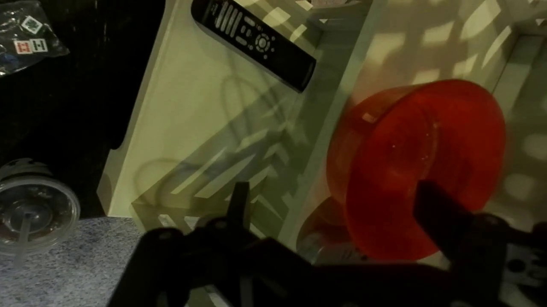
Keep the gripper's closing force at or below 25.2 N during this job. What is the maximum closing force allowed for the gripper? The maximum closing force allowed is 25.2 N.
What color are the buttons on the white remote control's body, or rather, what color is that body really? Black
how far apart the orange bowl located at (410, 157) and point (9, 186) 37.8 cm.
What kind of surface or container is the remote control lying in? A pale, open bin or tray
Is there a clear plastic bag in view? Yes, there is.
